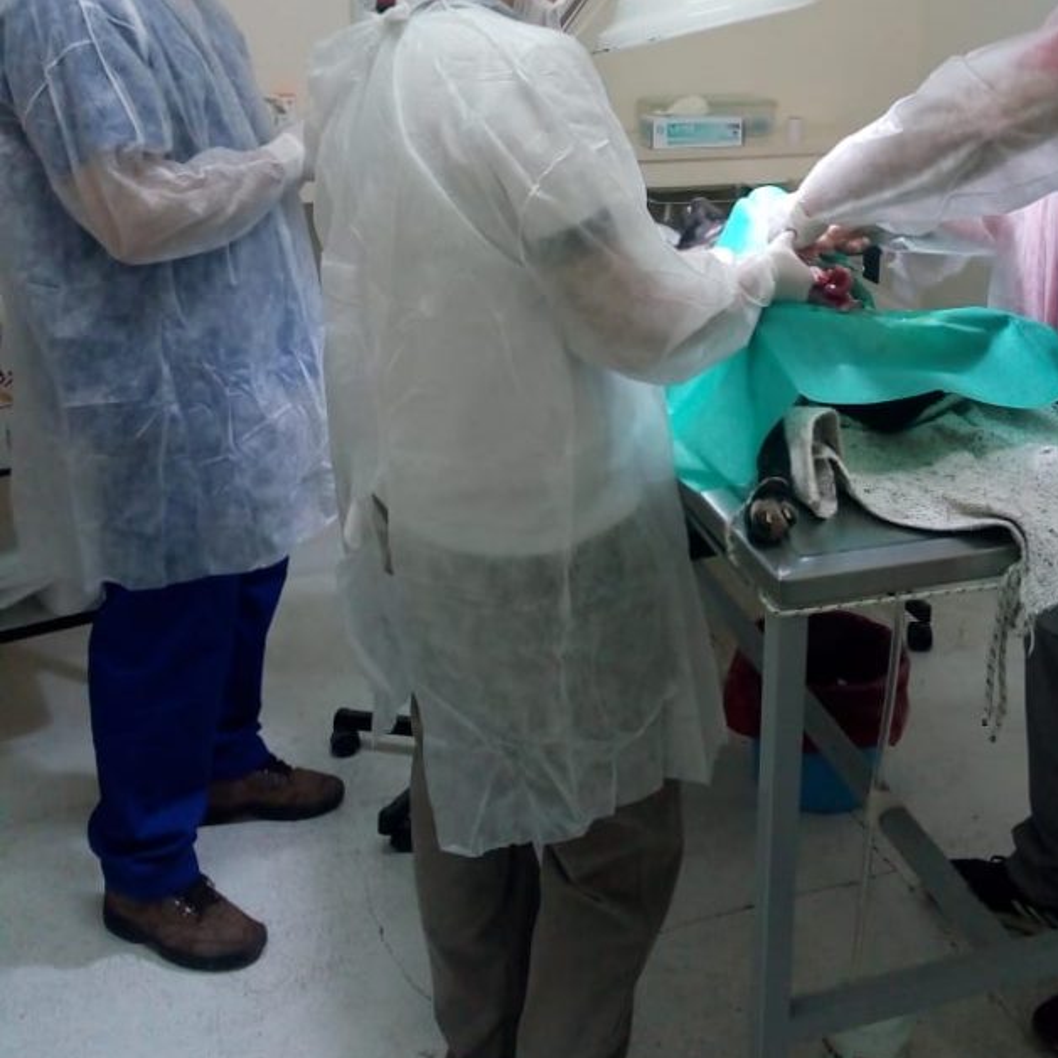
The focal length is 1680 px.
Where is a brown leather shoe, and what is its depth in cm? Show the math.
Position in the image: (189, 927)
Edges: (103, 910), (265, 944)
Size in the image = √((265 - 103)² + (944 - 910)²) = 166 px
Actual size ≈ 24.1 cm
Depth = focal length × actual size / size in the image = 1680 × 24.1 / 166 = 243.9 cm
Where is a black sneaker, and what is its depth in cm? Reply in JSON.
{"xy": [1016, 902], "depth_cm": 247.1}
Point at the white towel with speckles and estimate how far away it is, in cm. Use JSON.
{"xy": [1006, 492], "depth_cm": 179.5}
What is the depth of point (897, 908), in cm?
256.8
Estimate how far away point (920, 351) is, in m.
1.945
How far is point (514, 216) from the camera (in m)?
1.727
